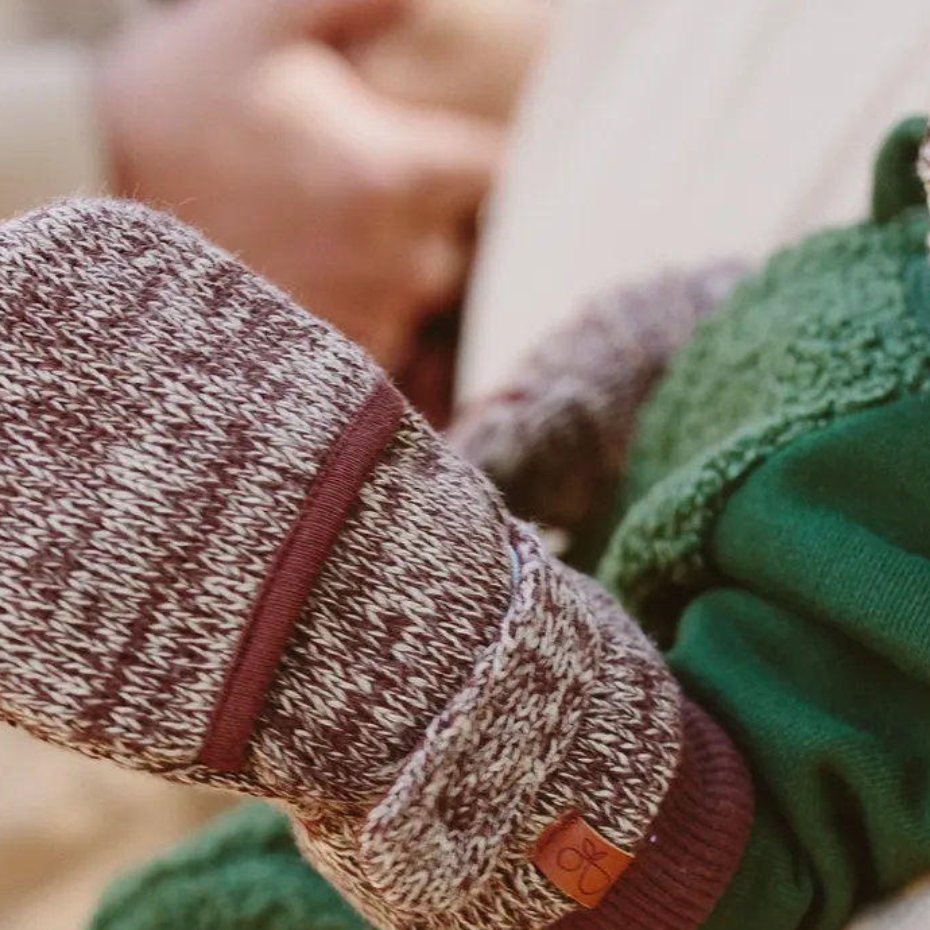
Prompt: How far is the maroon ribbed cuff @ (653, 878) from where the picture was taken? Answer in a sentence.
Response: I'd estimate 37.7 centimetres.

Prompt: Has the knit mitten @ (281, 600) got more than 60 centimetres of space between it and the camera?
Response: No

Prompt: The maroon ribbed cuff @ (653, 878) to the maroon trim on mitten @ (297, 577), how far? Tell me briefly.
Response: 7.3 centimetres

